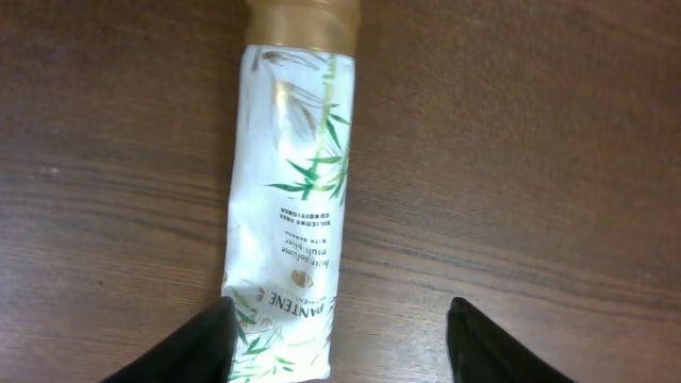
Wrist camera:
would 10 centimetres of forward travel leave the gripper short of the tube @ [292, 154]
No
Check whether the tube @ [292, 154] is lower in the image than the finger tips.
No.
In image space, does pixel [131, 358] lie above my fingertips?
No.
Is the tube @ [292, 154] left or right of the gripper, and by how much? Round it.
It's 2 centimetres to the left.
